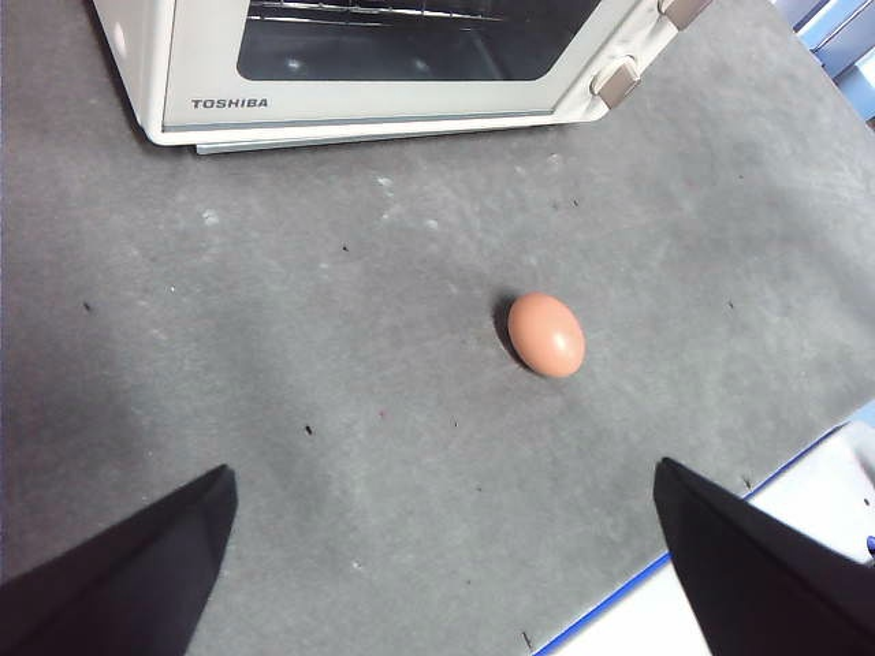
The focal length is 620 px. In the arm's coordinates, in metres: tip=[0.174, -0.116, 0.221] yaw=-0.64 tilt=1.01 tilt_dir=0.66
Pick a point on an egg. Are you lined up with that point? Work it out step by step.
Egg: at (548, 340)
Spot straight below the gripper: (275, 632)
Offset right in the image ≈ 0.140 m
Offset up in the image ≈ 0.169 m
Image right, in the arm's axes = (cos(yaw), sin(yaw)) = (cos(-0.64), sin(-0.64)) = (0.802, -0.597)
Image up, in the arm's axes = (-sin(yaw), cos(yaw)) = (0.597, 0.802)
Move = offset right × image right + offset up × image up = 0.140 × (0.802, -0.597) + 0.169 × (0.597, 0.802) = (0.213, 0.052) m
New position = tip + move = (0.174, -0.116) + (0.213, 0.052) = (0.387, -0.064) m
Distance to move = √(0.213² + 0.052²) = 0.219 m
Lined up (within 0.02 m)? 0.219 ≥ 0.02, so no
